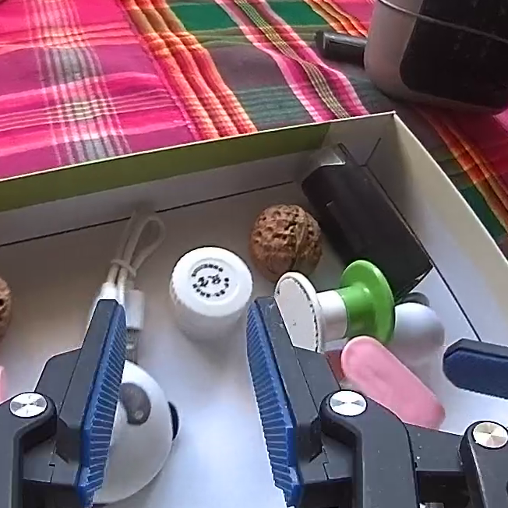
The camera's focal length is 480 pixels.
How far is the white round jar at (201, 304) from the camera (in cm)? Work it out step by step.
True size ≈ 3.2 cm
Edge pixels: (187, 337), (227, 250)
Apparent size = √((227 − 187)² + (337 − 250)²) = 96 px
Depth = focal length × true size / apparent size = 480 × 3.2 / 96 = 16.0 cm
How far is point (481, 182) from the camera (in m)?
0.234
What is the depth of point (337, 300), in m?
0.148
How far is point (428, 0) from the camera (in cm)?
21.2
